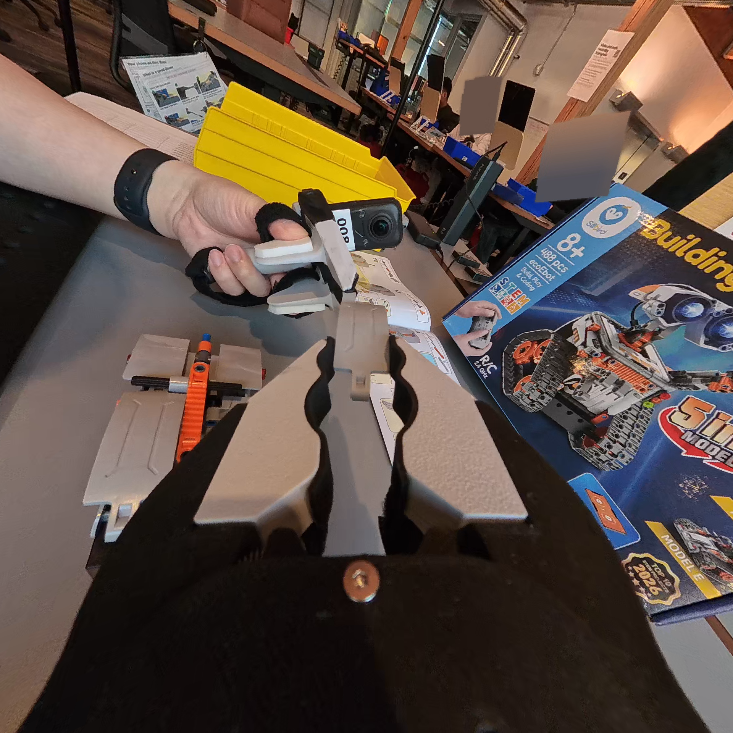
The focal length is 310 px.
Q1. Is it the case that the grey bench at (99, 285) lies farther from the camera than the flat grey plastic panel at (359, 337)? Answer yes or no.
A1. yes

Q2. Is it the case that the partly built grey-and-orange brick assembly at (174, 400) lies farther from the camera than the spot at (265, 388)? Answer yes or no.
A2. yes

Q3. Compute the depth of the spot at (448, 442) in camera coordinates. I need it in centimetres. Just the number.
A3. 8.0

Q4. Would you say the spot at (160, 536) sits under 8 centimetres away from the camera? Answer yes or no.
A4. yes

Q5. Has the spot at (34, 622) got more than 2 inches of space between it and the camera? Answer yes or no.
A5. yes

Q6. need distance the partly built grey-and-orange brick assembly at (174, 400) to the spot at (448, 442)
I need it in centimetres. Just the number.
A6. 12.5

